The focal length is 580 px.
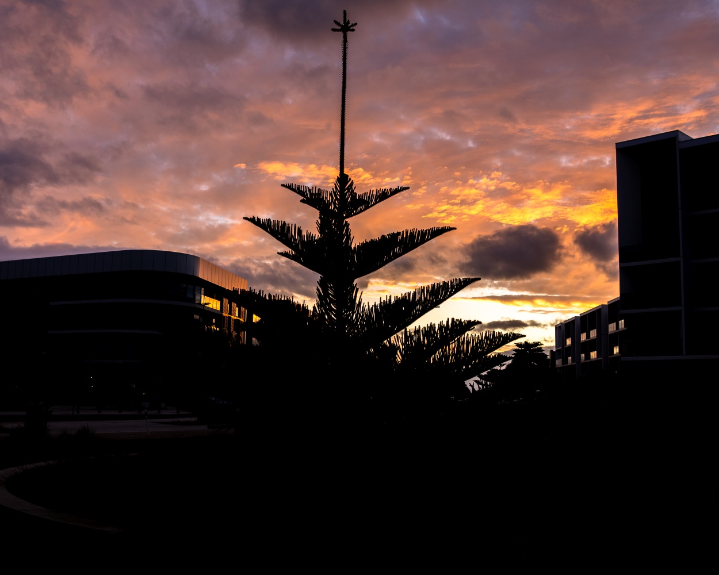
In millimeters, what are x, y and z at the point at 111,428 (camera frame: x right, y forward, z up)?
(-9034, 21125, -5119)

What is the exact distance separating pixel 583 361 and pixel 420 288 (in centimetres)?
6485

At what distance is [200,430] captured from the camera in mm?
16750

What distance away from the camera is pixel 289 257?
523 cm

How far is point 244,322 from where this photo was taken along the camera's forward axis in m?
5.02

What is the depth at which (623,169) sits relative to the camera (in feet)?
106

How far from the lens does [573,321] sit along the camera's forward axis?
235 feet

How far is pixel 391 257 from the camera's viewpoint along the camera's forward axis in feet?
16.7

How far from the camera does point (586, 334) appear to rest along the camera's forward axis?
62188mm

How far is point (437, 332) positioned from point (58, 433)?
15774 millimetres

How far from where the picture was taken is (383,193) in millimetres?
5137

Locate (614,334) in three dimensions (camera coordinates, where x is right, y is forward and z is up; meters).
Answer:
(21.96, 50.06, -4.09)

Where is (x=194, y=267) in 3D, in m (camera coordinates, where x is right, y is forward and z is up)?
(-14.86, 52.16, 1.84)

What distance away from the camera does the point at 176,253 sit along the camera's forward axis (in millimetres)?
51375
